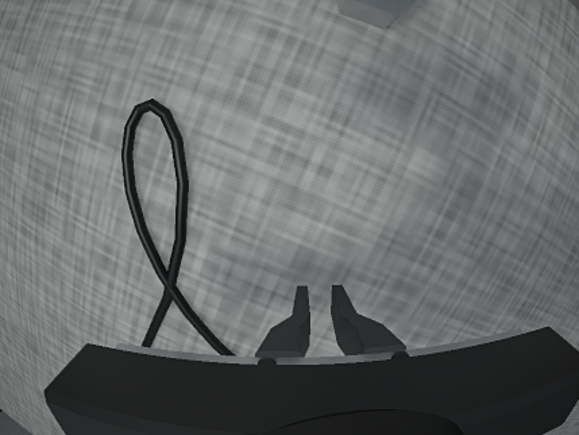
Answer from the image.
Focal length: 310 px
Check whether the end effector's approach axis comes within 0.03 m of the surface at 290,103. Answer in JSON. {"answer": false}
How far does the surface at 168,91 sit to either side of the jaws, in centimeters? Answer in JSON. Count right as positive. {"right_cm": -6.2}
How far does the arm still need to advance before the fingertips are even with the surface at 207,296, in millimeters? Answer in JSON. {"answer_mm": 11}
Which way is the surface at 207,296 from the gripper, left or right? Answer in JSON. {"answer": "left"}
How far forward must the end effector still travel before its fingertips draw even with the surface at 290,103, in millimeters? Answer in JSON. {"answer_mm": 7}
